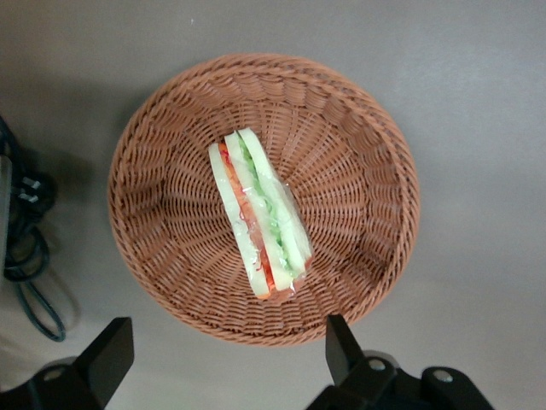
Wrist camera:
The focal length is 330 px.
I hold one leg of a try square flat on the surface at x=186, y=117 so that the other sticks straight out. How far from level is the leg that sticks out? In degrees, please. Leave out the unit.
31
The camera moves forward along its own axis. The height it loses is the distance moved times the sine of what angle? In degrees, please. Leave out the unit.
70
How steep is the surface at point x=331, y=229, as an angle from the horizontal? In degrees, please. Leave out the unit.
4
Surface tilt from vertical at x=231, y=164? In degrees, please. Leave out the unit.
49
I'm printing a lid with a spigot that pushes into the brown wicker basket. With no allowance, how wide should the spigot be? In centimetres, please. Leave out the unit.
27.3
